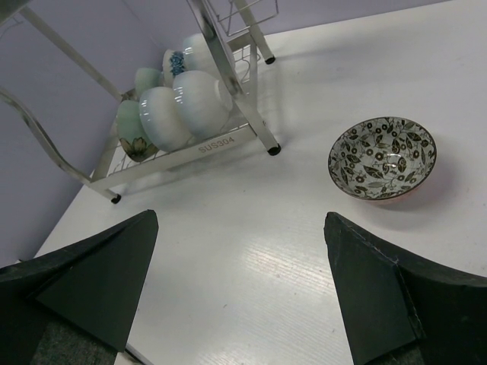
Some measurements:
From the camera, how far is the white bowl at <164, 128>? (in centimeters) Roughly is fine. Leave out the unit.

50

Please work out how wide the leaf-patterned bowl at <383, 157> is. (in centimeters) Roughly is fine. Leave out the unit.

12

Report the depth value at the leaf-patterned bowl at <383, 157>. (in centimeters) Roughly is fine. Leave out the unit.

39

